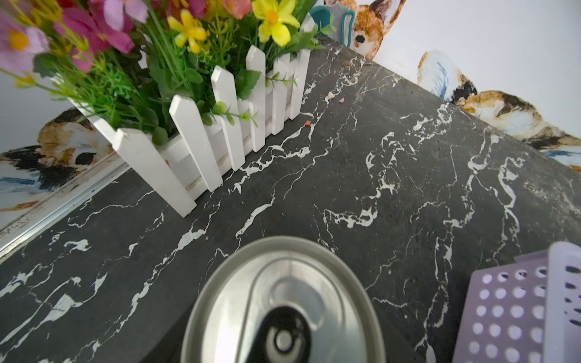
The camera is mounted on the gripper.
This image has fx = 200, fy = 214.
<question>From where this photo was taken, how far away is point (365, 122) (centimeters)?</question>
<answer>approx. 30 cm</answer>
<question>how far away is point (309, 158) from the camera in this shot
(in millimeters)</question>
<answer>approx. 264 mm</answer>
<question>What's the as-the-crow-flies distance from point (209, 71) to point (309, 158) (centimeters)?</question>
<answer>approx. 15 cm</answer>
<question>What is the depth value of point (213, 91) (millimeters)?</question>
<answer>approx. 153 mm</answer>
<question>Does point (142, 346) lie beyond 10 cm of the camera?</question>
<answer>yes</answer>
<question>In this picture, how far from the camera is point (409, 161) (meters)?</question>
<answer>approx. 0.28 m</answer>
